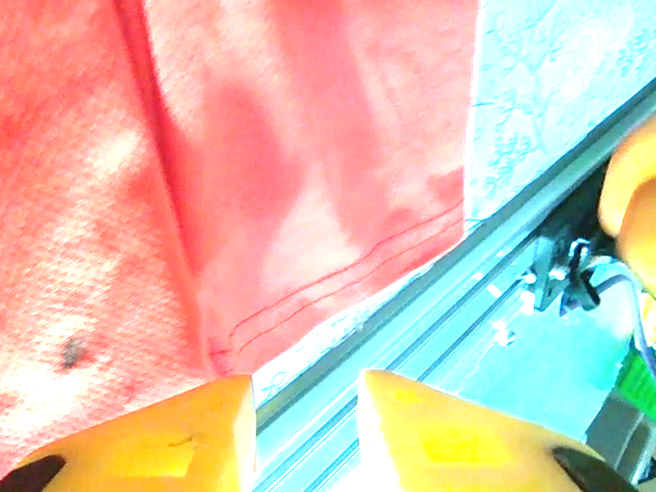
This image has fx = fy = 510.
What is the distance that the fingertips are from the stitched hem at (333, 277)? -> 6 centimetres.
